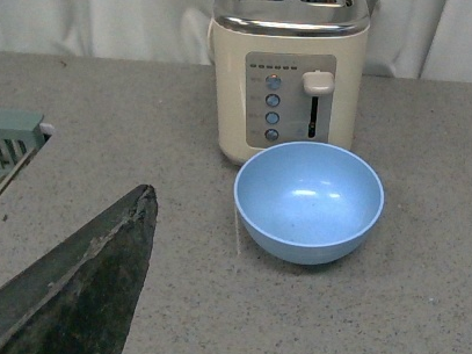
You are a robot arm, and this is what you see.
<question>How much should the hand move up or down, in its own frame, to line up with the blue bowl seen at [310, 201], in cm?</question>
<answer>down 24</answer>
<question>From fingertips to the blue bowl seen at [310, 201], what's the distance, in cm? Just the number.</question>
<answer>38</answer>
